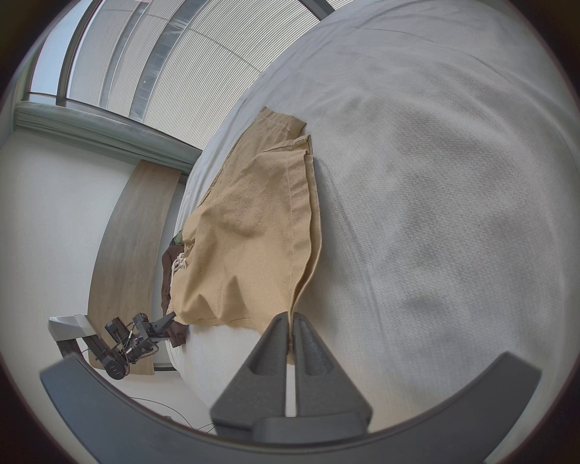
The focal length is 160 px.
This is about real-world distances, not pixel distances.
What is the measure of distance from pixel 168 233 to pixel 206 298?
1.024 meters

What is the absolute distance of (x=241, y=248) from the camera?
198mm

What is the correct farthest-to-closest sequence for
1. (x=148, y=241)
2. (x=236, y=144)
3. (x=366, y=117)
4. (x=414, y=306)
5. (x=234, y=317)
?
(x=148, y=241), (x=236, y=144), (x=234, y=317), (x=366, y=117), (x=414, y=306)

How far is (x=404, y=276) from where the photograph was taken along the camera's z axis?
85mm

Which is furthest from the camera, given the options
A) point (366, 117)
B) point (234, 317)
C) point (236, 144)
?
point (236, 144)

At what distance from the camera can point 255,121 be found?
1.116 feet

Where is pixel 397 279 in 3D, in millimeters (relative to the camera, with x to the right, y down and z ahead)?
(71, 31, 88)

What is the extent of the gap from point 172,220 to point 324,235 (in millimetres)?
1231

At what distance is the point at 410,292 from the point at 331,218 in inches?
3.34

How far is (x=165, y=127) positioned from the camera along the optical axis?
89.1 cm

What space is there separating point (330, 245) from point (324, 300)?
47 mm

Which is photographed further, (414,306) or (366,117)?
(366,117)

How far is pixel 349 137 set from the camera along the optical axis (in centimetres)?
13.8

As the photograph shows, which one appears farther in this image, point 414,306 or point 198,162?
point 198,162

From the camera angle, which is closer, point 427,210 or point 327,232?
point 427,210

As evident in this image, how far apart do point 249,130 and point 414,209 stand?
402 millimetres

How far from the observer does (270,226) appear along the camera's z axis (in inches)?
6.66

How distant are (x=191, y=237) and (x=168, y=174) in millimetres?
1225

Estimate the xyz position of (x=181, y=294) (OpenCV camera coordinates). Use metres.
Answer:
(-0.198, 0.114, 0.241)

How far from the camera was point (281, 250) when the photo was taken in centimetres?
15.3

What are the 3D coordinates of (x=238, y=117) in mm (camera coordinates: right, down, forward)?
(-209, -469, 536)

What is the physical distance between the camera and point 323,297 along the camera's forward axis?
0.410 feet

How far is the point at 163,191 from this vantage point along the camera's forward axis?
1002 mm
